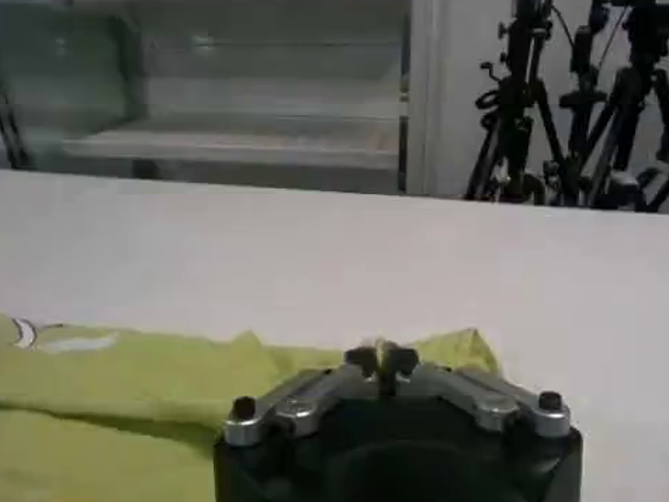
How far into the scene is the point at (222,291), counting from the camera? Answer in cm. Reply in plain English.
About 41.2 cm.
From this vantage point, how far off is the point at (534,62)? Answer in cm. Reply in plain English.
Looks like 91.3 cm.
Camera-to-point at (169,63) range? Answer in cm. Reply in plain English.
Depth: 149.6 cm.
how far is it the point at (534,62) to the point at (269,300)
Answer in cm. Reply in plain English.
Around 81.0 cm.
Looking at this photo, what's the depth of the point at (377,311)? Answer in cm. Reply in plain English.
Around 37.2 cm.
